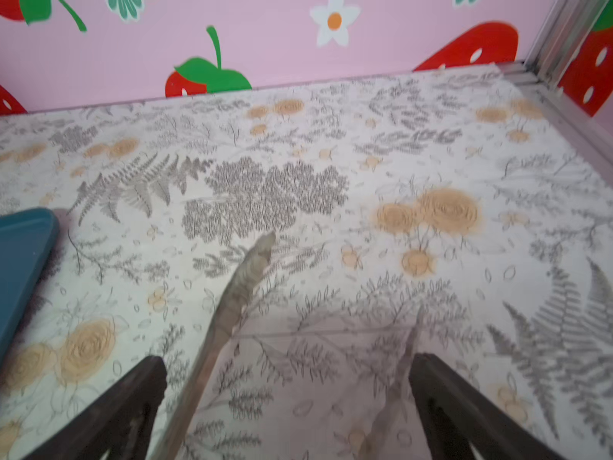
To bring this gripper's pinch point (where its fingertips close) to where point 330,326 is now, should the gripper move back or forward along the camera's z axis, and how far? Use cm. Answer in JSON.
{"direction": "forward", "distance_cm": 7.0}

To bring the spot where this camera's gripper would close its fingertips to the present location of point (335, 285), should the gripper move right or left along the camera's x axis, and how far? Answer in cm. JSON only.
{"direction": "right", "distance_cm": 2.7}

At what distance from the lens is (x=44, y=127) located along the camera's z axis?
38.6 cm

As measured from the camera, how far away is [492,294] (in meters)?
0.172

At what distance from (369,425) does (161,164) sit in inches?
12.16

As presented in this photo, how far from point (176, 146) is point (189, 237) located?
156mm

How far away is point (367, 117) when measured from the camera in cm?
32.0

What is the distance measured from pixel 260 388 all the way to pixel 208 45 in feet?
1.289

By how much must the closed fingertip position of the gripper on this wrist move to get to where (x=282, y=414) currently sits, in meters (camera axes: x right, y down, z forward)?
(-0.005, 0.042, 0.043)

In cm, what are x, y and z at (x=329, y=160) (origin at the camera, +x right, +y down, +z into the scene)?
(2.3, -6.8, 27.1)

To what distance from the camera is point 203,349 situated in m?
0.160

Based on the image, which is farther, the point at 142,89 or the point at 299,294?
the point at 142,89

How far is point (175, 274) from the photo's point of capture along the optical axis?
0.643 feet

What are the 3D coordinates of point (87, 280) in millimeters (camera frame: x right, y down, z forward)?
(-181, 39, 198)

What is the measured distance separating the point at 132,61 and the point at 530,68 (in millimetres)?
548

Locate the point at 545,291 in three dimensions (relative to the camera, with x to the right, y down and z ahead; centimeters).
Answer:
(14.6, 3.5, 17.2)

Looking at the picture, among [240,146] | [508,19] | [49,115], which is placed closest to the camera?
[240,146]

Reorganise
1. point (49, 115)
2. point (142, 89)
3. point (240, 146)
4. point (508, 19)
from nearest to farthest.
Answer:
1. point (240, 146)
2. point (508, 19)
3. point (142, 89)
4. point (49, 115)

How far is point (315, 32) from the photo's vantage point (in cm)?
32.7

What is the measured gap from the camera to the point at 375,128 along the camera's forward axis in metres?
0.302

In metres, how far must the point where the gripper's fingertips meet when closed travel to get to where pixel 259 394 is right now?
0.064

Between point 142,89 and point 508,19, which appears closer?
point 508,19

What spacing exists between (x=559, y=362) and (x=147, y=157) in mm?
396

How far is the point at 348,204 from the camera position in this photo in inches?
8.98

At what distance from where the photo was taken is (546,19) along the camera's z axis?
325mm

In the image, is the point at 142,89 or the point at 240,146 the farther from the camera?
the point at 142,89

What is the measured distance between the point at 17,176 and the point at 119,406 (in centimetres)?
42.4
